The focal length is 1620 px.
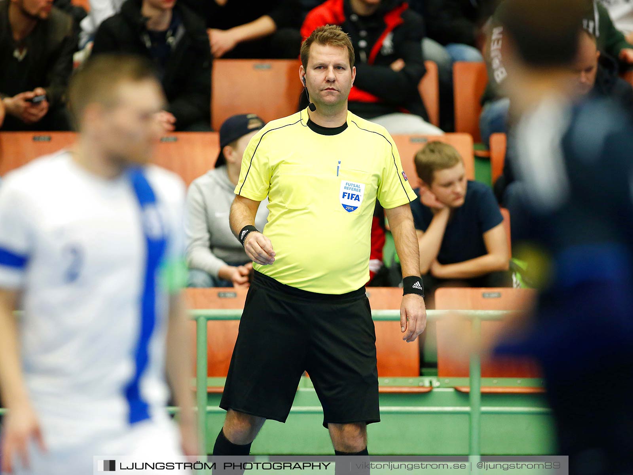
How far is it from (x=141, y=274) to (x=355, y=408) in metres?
2.44

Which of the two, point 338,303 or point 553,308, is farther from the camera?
point 338,303

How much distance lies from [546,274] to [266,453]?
4.73 metres

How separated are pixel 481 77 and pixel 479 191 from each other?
3.27 m

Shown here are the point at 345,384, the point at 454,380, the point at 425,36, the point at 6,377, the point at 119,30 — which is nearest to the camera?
the point at 6,377

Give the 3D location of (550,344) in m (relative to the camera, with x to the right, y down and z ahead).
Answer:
(0.57, 0.26, 3.92)

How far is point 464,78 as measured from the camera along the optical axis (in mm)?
12373

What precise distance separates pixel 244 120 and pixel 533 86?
5702 mm

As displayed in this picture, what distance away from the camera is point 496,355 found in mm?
4086

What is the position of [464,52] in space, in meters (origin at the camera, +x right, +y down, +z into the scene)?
(1.21, -1.51, 13.26)

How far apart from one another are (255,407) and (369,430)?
6.62 feet

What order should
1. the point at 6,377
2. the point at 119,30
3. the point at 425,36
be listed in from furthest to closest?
the point at 425,36, the point at 119,30, the point at 6,377

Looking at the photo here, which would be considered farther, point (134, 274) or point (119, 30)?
point (119, 30)

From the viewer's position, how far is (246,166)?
6.59 m

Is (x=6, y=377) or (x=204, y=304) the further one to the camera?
(x=204, y=304)

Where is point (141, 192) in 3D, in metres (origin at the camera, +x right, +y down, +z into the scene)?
(-0.45, -0.12, 4.16)

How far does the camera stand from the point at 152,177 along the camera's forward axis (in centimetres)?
430

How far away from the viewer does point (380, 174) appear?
6.51 metres

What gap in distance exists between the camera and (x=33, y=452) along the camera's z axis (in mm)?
3815

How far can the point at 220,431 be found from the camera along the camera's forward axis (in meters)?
6.78

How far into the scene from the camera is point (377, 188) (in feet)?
21.6

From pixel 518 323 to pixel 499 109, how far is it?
760cm

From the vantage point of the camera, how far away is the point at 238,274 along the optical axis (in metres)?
8.94
